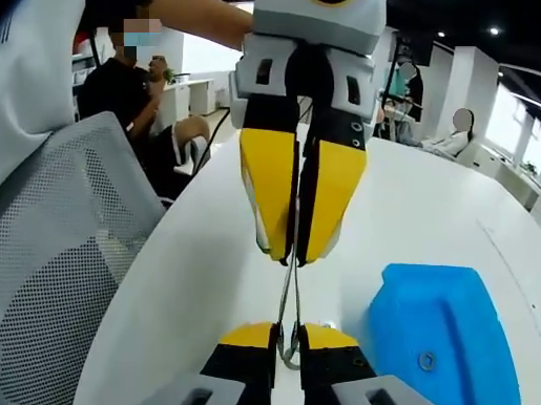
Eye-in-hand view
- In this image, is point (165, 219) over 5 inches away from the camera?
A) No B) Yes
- B
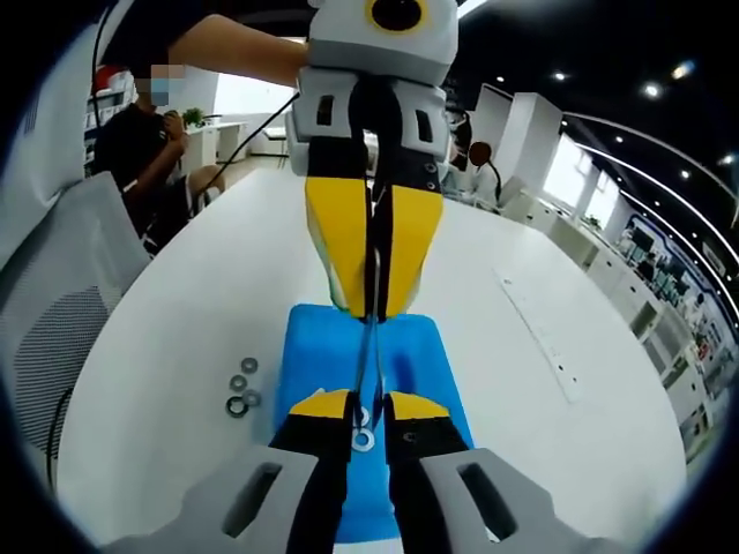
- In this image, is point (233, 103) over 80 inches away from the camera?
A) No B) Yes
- B
